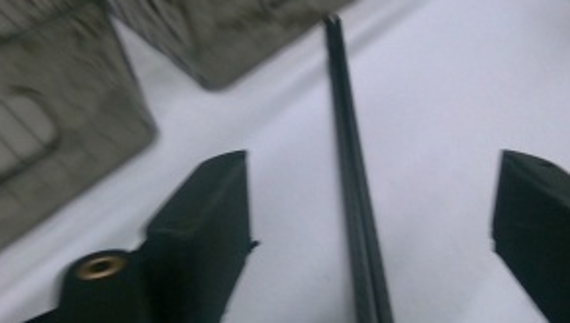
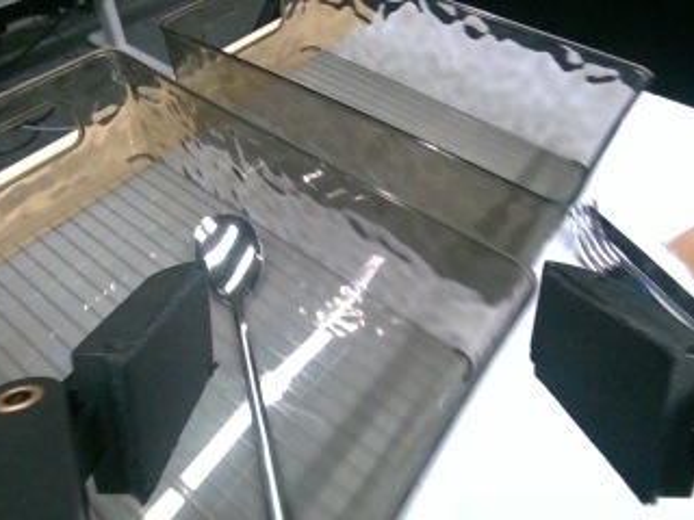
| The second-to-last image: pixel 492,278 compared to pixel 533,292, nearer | pixel 533,292 |
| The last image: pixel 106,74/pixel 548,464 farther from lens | pixel 106,74 |
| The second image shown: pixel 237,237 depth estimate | 25 centimetres |
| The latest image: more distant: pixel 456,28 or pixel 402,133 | pixel 456,28 |
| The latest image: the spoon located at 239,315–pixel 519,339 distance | 15 centimetres |
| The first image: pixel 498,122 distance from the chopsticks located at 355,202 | 9 centimetres |
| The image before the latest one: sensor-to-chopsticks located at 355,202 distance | 18 centimetres |
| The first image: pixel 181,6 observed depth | 18 centimetres |
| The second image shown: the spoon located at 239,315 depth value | 24 centimetres |
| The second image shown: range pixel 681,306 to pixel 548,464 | 13 centimetres |
